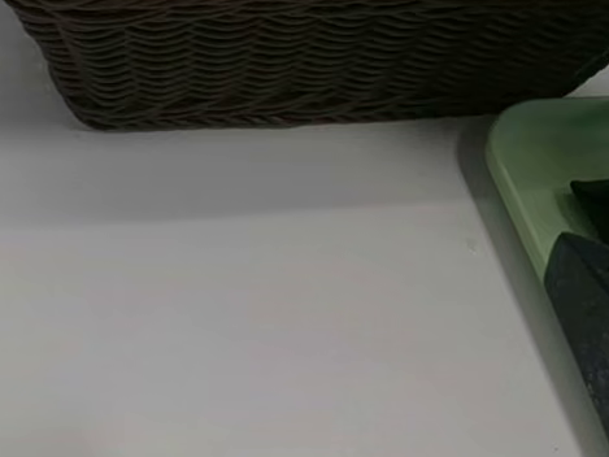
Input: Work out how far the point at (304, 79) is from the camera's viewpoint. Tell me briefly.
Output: Approximately 13.4 inches.
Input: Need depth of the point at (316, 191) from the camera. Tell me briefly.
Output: Around 13.9 inches.
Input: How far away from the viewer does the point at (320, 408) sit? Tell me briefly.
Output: 11.4 inches from the camera.
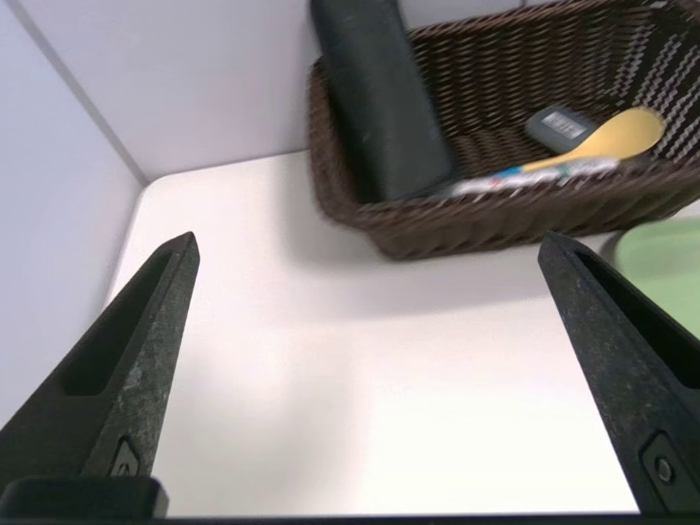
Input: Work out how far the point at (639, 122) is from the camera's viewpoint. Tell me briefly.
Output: Approximately 14.9 inches.
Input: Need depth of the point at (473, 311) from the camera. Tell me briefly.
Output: Around 14.0 inches.
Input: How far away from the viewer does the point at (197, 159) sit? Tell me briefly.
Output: 19.9 inches from the camera.
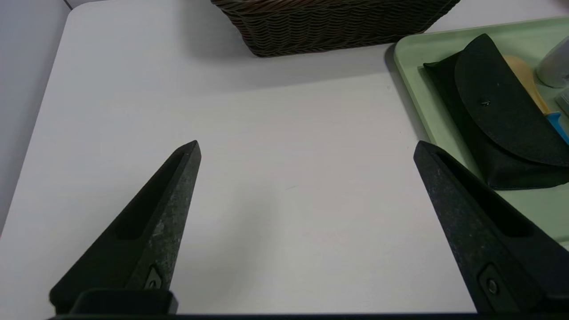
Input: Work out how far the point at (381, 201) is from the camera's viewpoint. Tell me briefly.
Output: Approximately 10.7 inches.
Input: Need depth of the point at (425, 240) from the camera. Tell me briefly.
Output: Around 10.0 inches.
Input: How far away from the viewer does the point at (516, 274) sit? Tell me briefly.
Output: 2.6 inches from the camera.
